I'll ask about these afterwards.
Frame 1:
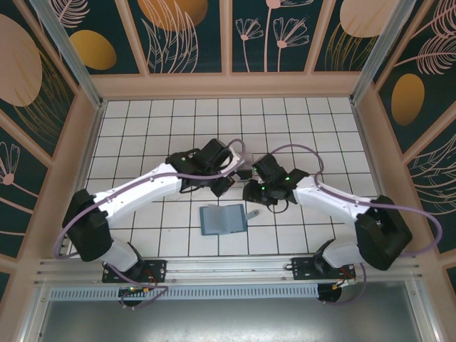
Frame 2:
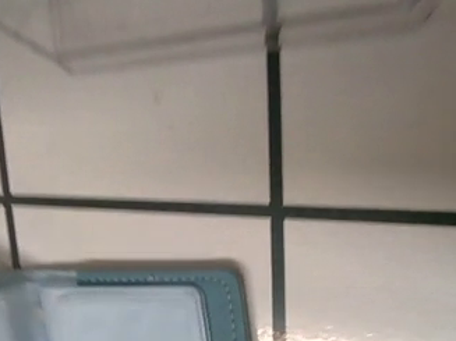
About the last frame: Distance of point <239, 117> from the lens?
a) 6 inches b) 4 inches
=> a) 6 inches
